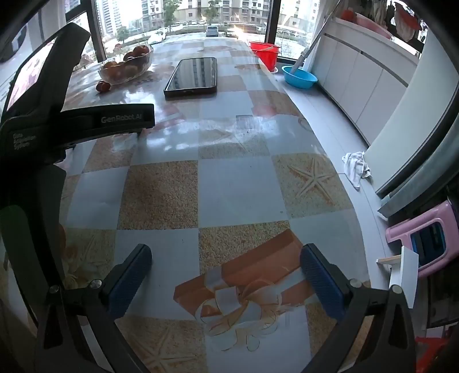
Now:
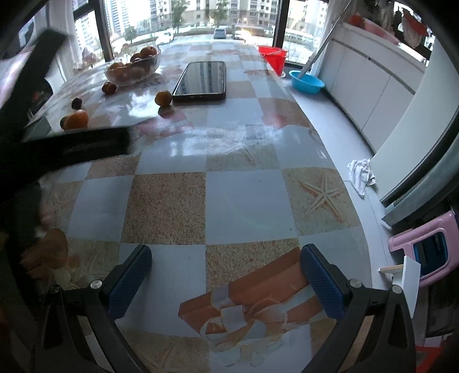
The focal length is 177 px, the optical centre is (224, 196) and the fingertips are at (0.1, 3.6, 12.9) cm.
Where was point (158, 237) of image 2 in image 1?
[153, 223]
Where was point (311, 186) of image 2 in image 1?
[301, 171]
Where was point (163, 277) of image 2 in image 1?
[158, 262]
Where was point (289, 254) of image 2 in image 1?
[280, 236]
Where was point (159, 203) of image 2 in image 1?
[154, 190]
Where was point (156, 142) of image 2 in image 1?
[150, 135]
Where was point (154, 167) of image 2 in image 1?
[148, 158]
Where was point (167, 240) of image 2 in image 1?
[161, 225]
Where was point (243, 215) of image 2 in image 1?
[234, 199]
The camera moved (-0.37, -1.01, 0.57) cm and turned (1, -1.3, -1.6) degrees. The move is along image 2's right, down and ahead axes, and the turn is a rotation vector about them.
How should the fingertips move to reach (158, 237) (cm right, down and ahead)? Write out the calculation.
In image 1: (153, 223)
Lens distortion: too large to triangulate
Depth by eye ~ 12.9 cm
Right of the camera ~ -5.2 cm
Down from the camera ~ 3.3 cm
From the fingertips = (right, down, depth) - fingertips = (-5.2, 3.3, 12.9) - (0.1, 3.6, 12.9) = (-5.3, -0.3, 0.0) cm
Is that point where the fingertips would close? no
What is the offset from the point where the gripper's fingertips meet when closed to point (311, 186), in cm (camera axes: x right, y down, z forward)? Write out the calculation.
In image 1: (301, 171)
Lens distortion: too large to triangulate
Depth by eye ~ 15.5 cm
Right of the camera ~ 8.3 cm
Down from the camera ~ -0.9 cm
From the fingertips = (right, down, depth) - fingertips = (8.3, -0.9, 15.5) - (0.1, 3.6, 12.9) = (8.2, -4.5, 2.6) cm
Is that point where the fingertips would close? no
